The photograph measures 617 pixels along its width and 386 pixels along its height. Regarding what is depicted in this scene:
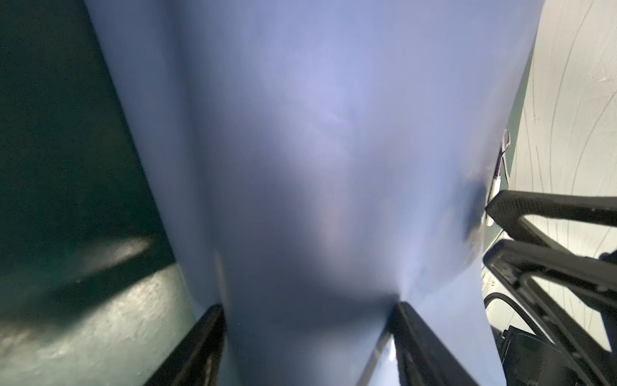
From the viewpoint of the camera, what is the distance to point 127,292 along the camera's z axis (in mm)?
105

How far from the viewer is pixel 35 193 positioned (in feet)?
0.262

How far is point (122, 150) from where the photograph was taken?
3.59 inches

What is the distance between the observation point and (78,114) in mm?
81

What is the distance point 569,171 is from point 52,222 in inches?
27.91

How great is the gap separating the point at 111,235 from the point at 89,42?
61 millimetres

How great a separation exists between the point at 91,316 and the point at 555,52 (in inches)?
26.48

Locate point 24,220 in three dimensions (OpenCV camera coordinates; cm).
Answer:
(-8.7, 0.8, 8.0)

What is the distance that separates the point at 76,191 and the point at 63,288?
0.032m

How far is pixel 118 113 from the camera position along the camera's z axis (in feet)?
0.288

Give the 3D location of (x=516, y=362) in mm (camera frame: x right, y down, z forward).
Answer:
(273, 206, 357)

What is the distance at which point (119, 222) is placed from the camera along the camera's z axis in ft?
0.316

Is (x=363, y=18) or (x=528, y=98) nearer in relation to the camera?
(x=363, y=18)

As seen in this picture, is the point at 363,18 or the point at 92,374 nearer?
the point at 363,18

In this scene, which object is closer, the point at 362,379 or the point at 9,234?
the point at 9,234

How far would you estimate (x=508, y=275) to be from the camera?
0.135 meters

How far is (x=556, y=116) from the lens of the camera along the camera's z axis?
471mm

